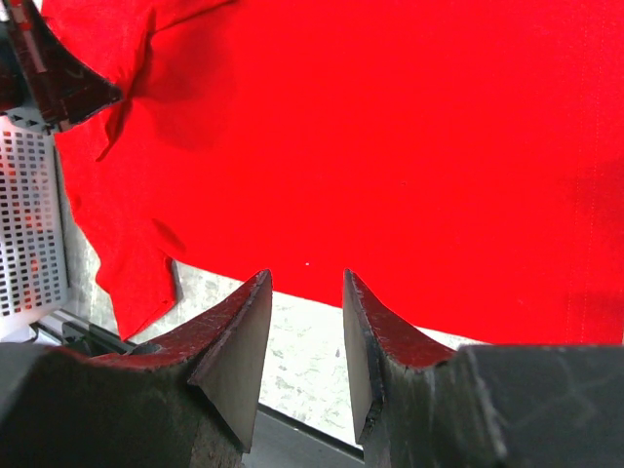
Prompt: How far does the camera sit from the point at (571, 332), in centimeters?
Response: 19.3

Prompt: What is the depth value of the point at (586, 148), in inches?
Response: 7.1

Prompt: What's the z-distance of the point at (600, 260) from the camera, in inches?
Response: 7.2

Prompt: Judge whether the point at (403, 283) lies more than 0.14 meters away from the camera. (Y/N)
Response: Y

